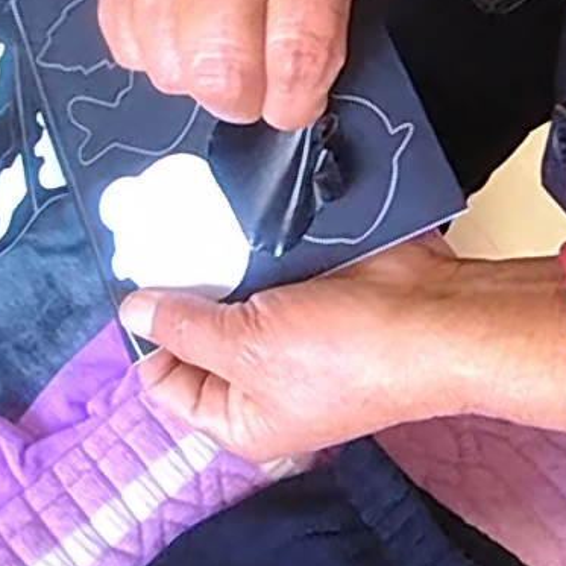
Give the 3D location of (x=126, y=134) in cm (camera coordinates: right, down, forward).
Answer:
(-5.5, -5.2, 29.5)

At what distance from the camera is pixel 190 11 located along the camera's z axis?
0.206 metres

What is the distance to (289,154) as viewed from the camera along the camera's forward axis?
257 millimetres

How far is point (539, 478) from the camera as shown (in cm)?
42.3

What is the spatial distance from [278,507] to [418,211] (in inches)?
6.69

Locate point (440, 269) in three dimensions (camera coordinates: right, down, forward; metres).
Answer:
(0.049, -0.004, 0.267)

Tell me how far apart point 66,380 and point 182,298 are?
16.7 cm

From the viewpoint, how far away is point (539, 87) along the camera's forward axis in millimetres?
600

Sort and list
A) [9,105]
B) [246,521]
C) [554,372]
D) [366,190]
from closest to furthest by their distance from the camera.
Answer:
[554,372] → [366,190] → [246,521] → [9,105]

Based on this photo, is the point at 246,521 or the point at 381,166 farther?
the point at 246,521

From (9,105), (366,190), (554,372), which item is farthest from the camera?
(9,105)

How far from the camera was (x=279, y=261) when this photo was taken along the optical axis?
277 mm

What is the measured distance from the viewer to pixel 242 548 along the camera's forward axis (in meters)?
0.373

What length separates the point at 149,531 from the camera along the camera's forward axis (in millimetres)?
402

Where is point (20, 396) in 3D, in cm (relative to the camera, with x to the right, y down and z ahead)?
(-13.2, 5.7, 42.2)

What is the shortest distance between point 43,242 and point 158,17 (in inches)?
9.93

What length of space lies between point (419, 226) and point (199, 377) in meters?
0.092

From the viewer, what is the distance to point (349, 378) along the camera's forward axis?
25.2cm

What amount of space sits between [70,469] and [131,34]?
0.815ft

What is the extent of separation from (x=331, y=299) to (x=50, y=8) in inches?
6.14

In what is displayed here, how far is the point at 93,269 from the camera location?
1.446ft

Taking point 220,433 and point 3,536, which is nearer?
point 220,433

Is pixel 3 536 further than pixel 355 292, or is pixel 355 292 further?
pixel 3 536
